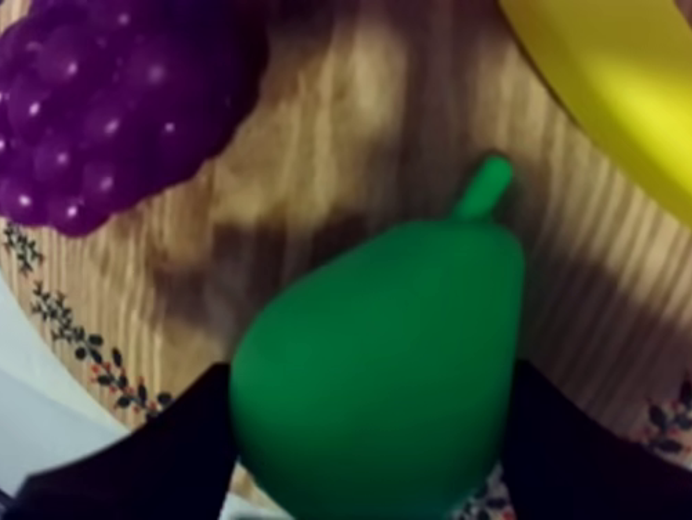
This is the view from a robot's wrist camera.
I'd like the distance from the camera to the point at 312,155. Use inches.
5.5 inches.
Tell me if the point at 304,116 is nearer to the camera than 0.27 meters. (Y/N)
Y.
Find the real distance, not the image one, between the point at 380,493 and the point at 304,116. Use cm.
9.3 centimeters.
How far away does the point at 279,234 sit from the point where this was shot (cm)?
15.0 centimeters.
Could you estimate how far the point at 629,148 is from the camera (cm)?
8.9 centimeters.
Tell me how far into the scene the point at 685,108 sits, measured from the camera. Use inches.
3.1 inches.
